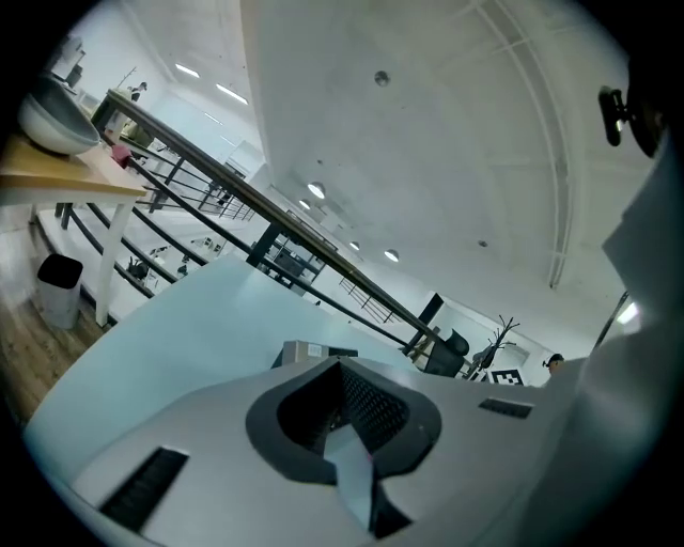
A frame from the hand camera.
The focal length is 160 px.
point (299,174) z-depth (feet):
16.1
point (267,358) vs point (462,281) closest:
point (267,358)
front-most of point (229,147), point (339,282):
point (229,147)
est. distance point (299,174) to point (462,281) (feet):
20.0
distance camera to point (257,152) (feet):
12.5
lens-to-point (359,170) distance (feet):
11.7
